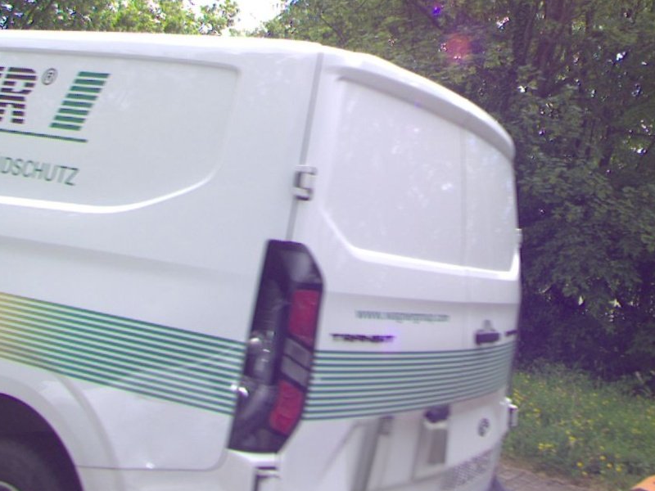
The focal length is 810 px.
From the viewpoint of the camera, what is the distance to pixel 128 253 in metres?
2.28

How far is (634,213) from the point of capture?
10420mm

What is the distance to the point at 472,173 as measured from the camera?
111 inches

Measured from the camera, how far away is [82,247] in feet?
7.76

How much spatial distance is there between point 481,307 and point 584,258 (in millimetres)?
7310

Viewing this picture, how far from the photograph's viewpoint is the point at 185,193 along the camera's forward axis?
2288mm

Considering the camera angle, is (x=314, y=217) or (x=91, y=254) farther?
(x=91, y=254)

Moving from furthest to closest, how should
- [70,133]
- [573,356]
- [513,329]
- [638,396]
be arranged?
[573,356] > [638,396] > [513,329] > [70,133]

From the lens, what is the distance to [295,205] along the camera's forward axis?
2124 millimetres

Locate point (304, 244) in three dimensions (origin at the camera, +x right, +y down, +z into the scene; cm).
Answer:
(-5, 0, 212)

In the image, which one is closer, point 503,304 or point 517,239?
point 503,304

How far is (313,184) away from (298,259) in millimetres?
199

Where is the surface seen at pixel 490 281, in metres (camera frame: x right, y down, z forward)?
(0.59, 0.12, 2.88)

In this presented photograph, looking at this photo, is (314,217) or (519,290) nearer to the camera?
(314,217)

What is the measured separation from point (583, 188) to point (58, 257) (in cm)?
998

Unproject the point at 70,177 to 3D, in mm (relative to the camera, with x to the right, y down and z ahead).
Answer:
(-775, -200, 2518)

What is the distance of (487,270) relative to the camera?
2.90 metres

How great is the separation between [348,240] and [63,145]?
3.26ft

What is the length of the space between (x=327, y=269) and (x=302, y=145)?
1.06 ft

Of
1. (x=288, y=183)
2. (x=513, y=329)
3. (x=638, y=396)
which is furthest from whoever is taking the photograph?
(x=638, y=396)

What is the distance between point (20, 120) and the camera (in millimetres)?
2696

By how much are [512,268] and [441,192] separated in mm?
788

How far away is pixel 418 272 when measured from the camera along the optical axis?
243 cm
